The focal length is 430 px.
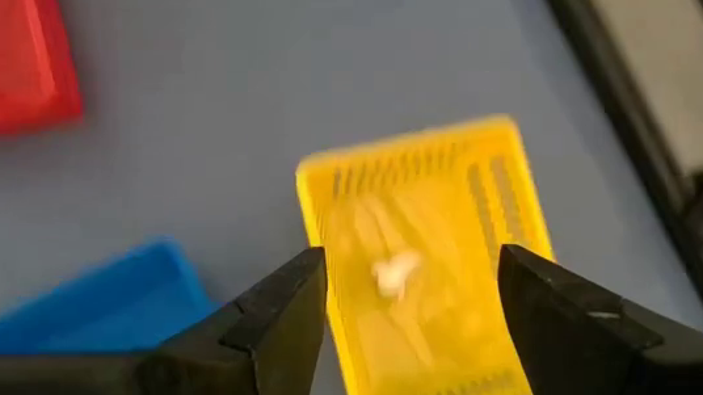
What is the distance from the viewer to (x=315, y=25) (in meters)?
0.268

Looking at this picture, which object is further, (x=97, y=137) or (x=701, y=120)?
(x=701, y=120)

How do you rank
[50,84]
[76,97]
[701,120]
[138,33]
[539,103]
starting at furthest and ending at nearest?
[701,120] → [539,103] → [138,33] → [76,97] → [50,84]

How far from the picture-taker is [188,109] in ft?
0.829

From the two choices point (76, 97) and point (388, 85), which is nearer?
point (76, 97)

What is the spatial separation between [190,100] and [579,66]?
0.256m

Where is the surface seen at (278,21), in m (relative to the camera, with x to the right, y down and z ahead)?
(-0.045, -0.109, 0.266)

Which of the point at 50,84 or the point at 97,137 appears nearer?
the point at 50,84

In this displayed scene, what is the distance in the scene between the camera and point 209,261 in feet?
0.796

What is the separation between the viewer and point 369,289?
0.818 feet

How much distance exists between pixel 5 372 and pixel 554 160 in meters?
0.292

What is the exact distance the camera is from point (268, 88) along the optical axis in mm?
260

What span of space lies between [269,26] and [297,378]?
0.236 m

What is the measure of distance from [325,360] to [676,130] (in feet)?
0.954

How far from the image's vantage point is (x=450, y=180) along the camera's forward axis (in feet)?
0.860

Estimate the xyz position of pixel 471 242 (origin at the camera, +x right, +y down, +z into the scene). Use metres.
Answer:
(0.074, 0.027, 0.259)

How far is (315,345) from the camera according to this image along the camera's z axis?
9.0 cm

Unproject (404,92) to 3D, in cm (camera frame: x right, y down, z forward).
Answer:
(3.4, -6.7, 26.9)

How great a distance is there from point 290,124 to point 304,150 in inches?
0.71

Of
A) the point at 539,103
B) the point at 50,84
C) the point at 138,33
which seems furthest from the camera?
the point at 539,103

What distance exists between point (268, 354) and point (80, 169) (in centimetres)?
22.8

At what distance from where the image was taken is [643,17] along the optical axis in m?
0.306

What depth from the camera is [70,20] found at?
0.826 ft
